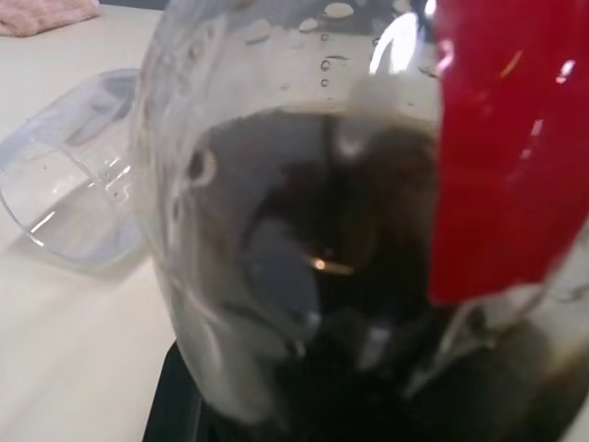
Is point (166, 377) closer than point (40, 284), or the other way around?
point (166, 377)

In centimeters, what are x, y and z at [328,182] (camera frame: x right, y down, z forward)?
(0.9, -1.0, 11.4)

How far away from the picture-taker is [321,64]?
0.159 meters

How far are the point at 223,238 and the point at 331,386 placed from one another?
1.84 inches

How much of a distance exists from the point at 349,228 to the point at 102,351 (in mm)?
118

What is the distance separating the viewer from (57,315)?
0.604ft

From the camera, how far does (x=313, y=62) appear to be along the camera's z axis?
16.0cm

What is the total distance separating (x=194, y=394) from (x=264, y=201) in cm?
5.6

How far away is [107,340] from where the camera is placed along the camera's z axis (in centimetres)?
17.6

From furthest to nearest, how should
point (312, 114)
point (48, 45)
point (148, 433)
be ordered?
1. point (48, 45)
2. point (312, 114)
3. point (148, 433)

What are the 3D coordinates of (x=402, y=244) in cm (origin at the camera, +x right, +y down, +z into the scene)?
(2.4, 0.5, 10.4)

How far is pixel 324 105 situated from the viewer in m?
0.134

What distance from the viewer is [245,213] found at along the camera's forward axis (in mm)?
115

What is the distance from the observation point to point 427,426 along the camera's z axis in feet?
0.267

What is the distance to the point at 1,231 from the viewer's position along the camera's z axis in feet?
0.741

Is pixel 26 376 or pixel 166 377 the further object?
pixel 26 376

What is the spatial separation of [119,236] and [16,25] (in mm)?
460
